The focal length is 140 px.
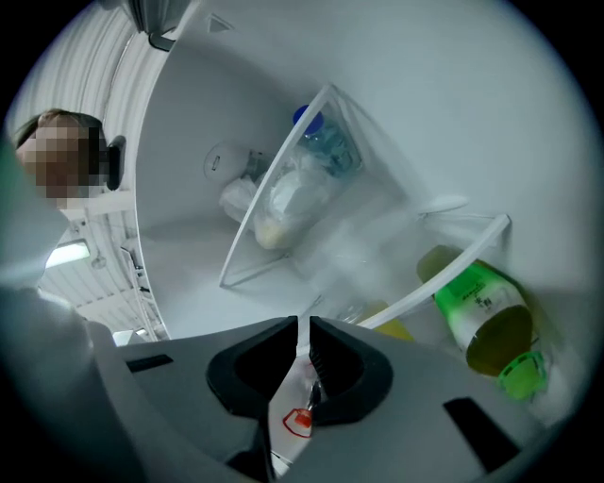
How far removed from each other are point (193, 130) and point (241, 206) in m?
0.201

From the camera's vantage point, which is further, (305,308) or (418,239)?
(305,308)

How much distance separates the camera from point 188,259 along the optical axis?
0.982 feet

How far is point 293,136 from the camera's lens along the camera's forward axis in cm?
14.0

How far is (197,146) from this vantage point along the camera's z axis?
0.748ft

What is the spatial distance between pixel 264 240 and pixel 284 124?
30.6 centimetres

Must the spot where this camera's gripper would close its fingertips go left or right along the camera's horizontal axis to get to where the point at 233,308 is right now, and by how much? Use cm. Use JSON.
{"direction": "left", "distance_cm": 15.2}

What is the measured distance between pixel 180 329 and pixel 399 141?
1.484 feet

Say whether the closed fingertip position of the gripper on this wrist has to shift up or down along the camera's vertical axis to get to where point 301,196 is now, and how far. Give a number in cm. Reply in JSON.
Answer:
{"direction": "up", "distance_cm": 14.1}

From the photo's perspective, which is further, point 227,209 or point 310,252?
point 310,252

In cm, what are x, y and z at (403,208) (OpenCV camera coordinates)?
(26.1, -8.9, 31.9)

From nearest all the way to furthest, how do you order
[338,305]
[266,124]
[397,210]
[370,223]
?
[266,124] → [397,210] → [370,223] → [338,305]

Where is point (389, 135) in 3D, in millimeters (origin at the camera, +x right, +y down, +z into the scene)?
(104, -128, 132)

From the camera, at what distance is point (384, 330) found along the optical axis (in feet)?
0.569

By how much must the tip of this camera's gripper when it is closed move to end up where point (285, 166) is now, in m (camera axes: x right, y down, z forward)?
(-0.022, -0.186, 0.126)

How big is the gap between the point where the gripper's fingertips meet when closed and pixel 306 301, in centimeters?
36.0

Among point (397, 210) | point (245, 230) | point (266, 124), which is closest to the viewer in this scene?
point (245, 230)

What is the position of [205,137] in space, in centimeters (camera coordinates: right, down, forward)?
(-20.1, -21.8, 22.3)

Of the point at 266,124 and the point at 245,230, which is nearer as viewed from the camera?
the point at 245,230

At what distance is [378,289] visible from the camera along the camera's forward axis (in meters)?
0.387

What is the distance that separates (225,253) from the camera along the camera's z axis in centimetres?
38.2

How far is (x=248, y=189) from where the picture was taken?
32.5 centimetres

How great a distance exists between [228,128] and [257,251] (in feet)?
1.158

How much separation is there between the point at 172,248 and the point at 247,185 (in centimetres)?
25.1

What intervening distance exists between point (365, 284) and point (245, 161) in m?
0.486

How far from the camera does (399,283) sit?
0.351m

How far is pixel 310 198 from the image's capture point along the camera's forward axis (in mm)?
302
